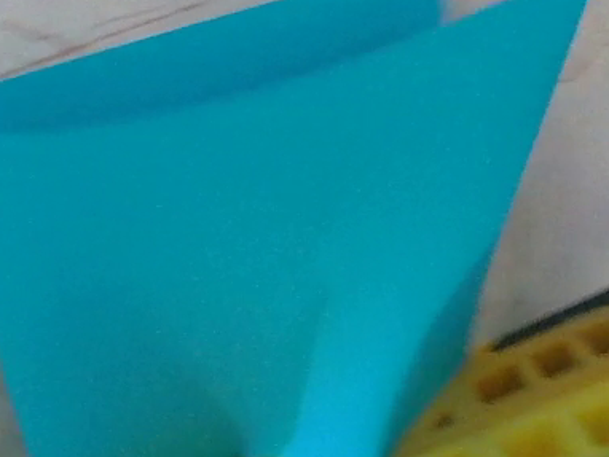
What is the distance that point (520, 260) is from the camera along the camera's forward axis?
0.500 feet

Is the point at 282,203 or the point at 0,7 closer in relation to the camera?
the point at 0,7

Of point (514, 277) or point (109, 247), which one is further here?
point (514, 277)

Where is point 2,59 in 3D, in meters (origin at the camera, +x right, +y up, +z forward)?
(-0.032, 0.018, 0.064)

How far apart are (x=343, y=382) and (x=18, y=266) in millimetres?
63

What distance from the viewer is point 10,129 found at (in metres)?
0.063

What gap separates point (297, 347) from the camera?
9.8cm

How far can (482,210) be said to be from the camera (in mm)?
133

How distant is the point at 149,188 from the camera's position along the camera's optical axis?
72 mm

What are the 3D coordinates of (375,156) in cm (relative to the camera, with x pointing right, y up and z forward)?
(1.1, 1.1, 10.3)

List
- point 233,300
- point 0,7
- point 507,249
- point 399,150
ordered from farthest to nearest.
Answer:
point 507,249
point 399,150
point 233,300
point 0,7

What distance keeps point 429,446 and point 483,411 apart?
0.013 meters

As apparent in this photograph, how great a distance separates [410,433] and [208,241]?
2.83 inches

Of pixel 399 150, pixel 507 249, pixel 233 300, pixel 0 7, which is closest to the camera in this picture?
pixel 0 7

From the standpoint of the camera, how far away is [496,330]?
15.1 centimetres

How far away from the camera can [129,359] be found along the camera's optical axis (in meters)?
0.075

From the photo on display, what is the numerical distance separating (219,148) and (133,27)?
0.057 feet

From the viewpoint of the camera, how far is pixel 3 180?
0.200 ft

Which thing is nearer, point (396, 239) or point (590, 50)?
point (396, 239)

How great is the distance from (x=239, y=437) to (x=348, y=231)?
0.118 feet

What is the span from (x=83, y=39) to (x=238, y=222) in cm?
3.0

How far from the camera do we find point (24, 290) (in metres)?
0.065

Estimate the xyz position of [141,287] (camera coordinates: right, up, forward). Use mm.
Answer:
(-20, -7, 74)
